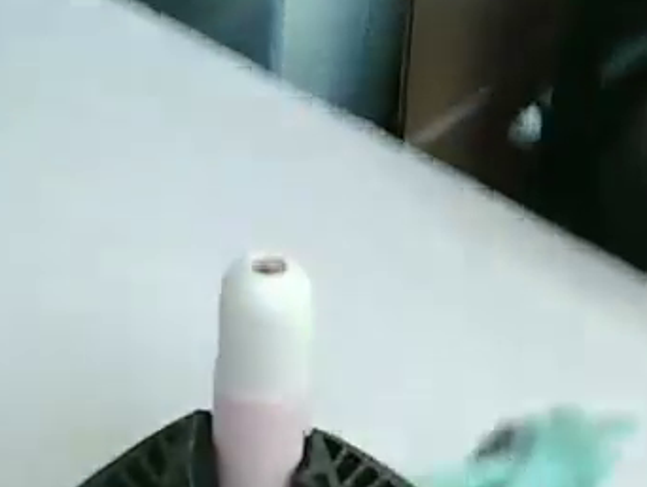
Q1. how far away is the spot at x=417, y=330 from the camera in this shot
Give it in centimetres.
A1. 45.2 cm, roughly.

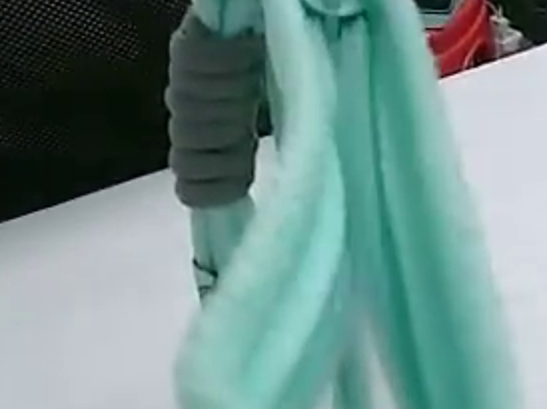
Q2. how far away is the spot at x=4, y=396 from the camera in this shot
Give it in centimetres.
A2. 29.6 cm, roughly.

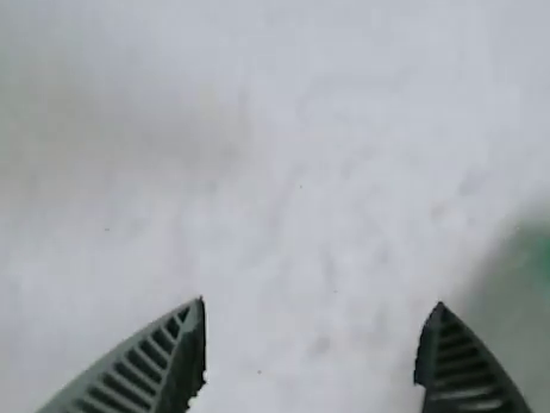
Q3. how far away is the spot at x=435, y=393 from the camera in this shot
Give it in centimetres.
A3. 10.0 cm, roughly.

